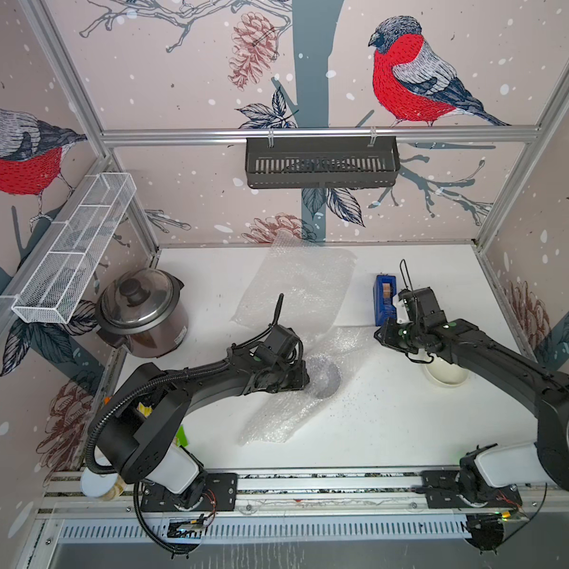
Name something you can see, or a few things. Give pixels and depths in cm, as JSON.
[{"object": "small circuit board", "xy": [190, 528], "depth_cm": 71.9}, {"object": "black hanging wire basket", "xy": [288, 165], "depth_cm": 108.3}, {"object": "steel rice cooker", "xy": [142, 311], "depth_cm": 85.6}]
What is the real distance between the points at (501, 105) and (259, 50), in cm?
63.7
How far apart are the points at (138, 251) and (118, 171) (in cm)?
30.5
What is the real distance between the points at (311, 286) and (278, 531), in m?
0.644
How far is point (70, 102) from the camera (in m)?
0.857
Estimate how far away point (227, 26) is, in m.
0.786
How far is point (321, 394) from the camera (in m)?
0.827
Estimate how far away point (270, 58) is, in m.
0.837
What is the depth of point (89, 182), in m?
0.895
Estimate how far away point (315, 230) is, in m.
1.246
